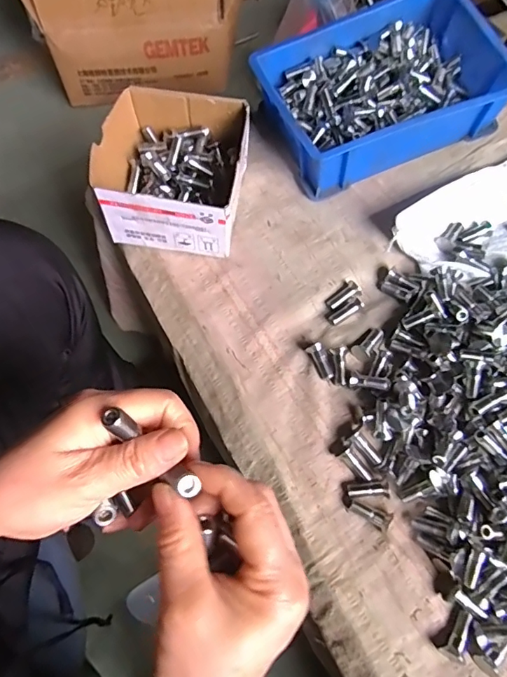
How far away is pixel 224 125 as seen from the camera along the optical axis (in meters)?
0.52

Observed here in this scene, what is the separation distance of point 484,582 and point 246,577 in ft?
0.86

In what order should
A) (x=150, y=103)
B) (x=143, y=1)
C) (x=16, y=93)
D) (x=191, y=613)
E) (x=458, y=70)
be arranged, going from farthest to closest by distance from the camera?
(x=16, y=93) > (x=143, y=1) > (x=458, y=70) > (x=150, y=103) > (x=191, y=613)

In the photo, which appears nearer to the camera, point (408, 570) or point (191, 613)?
point (191, 613)

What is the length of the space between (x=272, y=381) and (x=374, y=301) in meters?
0.14

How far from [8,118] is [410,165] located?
37.12 inches

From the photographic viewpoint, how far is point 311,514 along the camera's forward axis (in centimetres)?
40.3

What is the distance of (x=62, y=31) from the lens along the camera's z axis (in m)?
0.91

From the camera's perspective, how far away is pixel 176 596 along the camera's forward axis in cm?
20.7

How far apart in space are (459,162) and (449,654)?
19.85 inches

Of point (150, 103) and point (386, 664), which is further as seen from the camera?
point (150, 103)

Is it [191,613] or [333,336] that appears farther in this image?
[333,336]

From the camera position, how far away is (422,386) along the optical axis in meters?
0.44

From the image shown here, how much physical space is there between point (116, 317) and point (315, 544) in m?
0.48

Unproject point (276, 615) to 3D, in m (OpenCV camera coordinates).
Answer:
(0.010, 0.118, 0.204)

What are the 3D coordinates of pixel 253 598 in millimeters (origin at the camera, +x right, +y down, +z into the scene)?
(0, 111, 205)

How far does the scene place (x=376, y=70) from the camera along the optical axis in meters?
0.55

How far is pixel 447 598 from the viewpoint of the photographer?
1.230ft

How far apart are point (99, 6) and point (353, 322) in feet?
2.66

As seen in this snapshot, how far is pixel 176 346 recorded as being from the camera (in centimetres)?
48.7

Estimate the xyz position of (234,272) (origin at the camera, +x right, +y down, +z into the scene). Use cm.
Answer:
(-2.0, -7.0, 50.8)

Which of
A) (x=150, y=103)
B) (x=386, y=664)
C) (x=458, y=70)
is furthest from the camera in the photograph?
(x=458, y=70)

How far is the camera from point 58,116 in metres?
1.04
